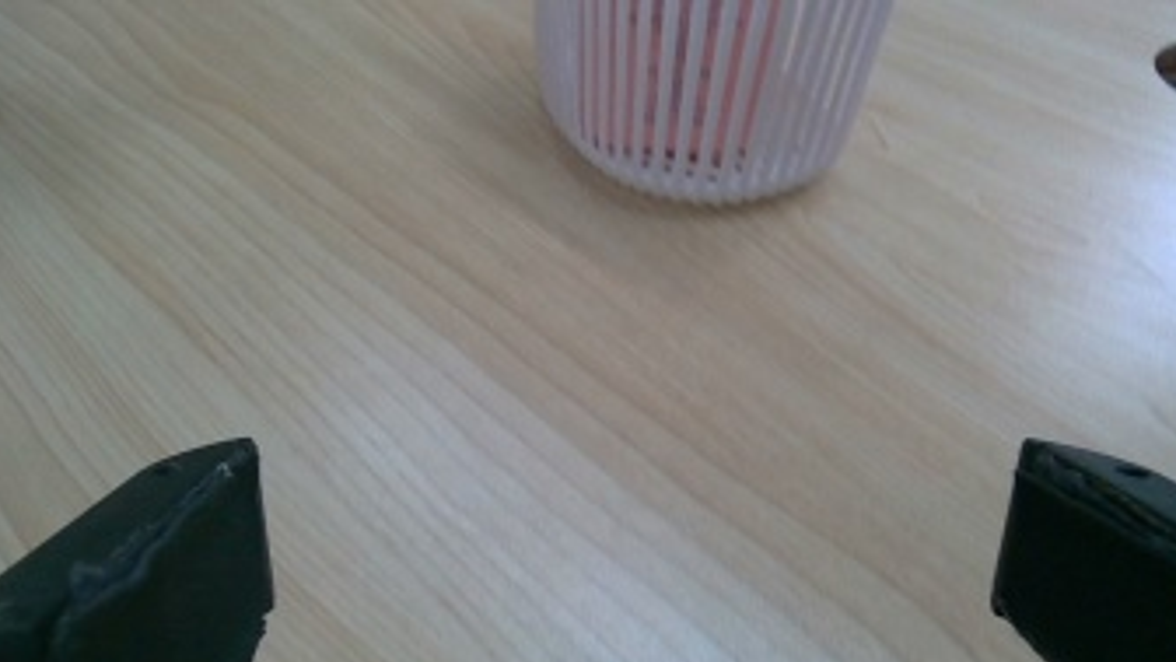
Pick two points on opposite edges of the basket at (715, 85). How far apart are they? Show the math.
Actual size ≈ 10.6 cm
Edges: (544, 101), (862, 101)
Size in the image = 862 - 544 = 318 px
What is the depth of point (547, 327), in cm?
23.3
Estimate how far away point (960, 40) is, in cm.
31.8
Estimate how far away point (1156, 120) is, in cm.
28.4
